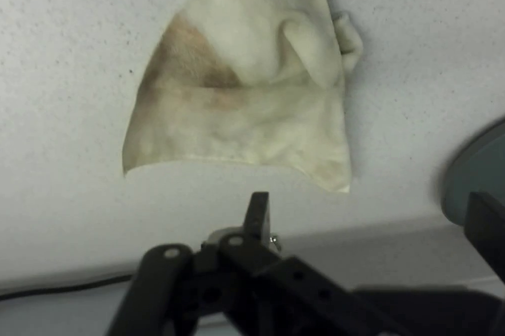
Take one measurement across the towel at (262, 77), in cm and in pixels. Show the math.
True size ≈ 19.0 cm
Endpoints: (146, 68), (344, 85)
Size in the image = √((344 - 146)² + (85 - 68)²) = 199 px
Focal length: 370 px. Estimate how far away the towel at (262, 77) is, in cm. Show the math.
Depth = focal length · true size / size in the image = 370 · 19.0 / 199 = 35.3 cm
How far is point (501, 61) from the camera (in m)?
0.385
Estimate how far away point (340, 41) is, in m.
0.340
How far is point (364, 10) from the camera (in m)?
0.321
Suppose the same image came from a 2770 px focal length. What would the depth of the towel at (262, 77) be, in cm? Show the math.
Depth = focal length · true size / size in the image = 2770 · 19.0 / 199 = 264.5 cm
